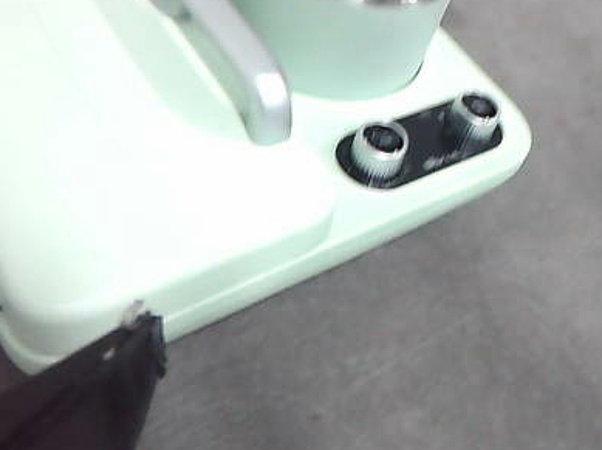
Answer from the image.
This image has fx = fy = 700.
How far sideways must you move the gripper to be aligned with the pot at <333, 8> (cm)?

left: 4.3 centimeters

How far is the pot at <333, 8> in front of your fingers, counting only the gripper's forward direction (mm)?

313 millimeters

